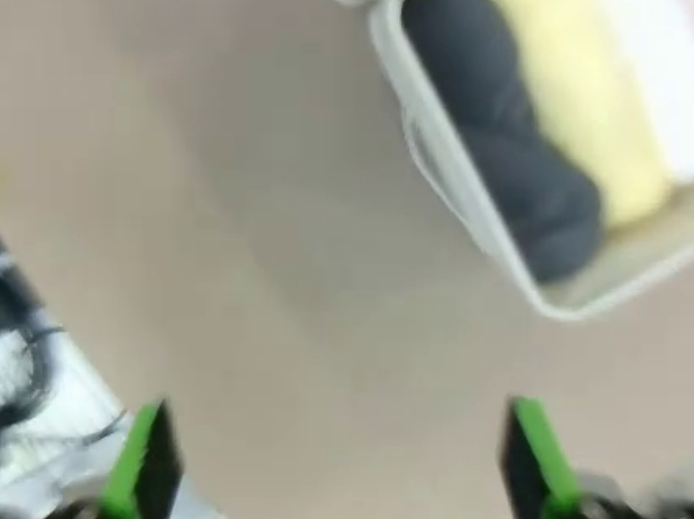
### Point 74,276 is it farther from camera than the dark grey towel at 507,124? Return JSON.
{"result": true}

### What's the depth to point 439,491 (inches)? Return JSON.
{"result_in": 21}

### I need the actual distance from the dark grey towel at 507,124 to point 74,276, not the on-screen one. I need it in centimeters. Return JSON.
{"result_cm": 35}

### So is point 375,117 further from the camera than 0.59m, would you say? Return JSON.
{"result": false}

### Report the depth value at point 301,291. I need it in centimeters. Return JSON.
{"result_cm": 46}

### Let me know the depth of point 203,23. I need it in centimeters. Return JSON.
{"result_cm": 40}

